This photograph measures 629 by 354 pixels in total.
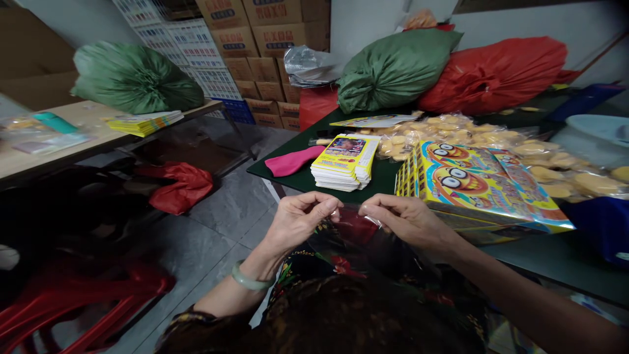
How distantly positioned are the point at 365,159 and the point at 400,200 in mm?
224

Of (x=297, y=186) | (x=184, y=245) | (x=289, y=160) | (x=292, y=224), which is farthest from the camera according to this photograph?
(x=184, y=245)

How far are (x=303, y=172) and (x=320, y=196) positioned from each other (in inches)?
10.51

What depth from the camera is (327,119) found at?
76.1 cm

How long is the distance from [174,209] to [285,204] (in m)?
1.46

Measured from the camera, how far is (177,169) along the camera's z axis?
3.901 feet

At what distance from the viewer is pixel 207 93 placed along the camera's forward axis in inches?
84.97

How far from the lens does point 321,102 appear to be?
129.6 cm

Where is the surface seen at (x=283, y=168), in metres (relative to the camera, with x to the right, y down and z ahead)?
(-0.090, -0.028, 0.464)

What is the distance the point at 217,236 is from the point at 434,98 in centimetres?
165.6

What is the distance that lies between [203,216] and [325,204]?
145.8 centimetres

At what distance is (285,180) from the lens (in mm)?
459

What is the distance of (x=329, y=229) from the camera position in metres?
0.56

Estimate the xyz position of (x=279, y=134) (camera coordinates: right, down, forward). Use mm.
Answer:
(-403, -656, 1867)

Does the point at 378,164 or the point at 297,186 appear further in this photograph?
the point at 378,164

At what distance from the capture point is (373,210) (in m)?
0.19

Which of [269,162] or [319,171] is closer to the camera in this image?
[319,171]

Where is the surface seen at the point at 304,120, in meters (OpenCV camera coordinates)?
(-0.086, -0.708, 1.512)

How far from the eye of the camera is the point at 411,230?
16.4 cm

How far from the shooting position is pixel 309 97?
1338mm

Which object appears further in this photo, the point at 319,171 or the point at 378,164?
the point at 378,164

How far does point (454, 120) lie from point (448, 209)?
1.884ft

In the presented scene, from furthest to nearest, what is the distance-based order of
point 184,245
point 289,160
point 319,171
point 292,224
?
point 184,245
point 289,160
point 319,171
point 292,224
